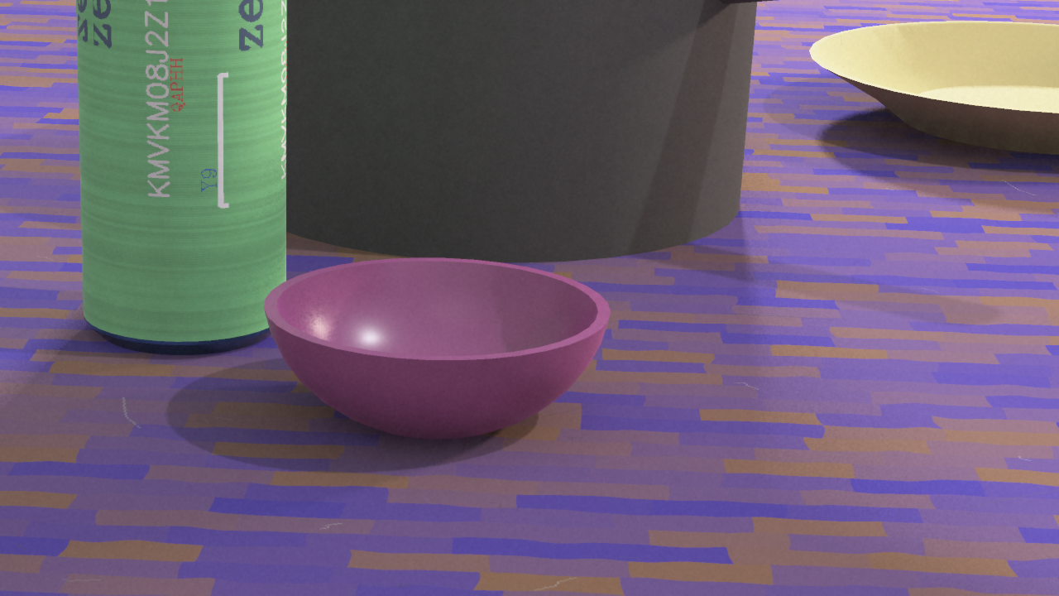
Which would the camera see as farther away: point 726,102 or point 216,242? point 726,102
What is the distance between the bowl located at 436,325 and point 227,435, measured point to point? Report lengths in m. about 0.070 m
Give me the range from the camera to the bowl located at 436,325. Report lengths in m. about 0.605 m
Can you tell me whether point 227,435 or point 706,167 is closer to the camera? point 227,435
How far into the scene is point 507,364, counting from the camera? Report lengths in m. about 0.536 m
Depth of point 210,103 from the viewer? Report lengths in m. about 0.593 m
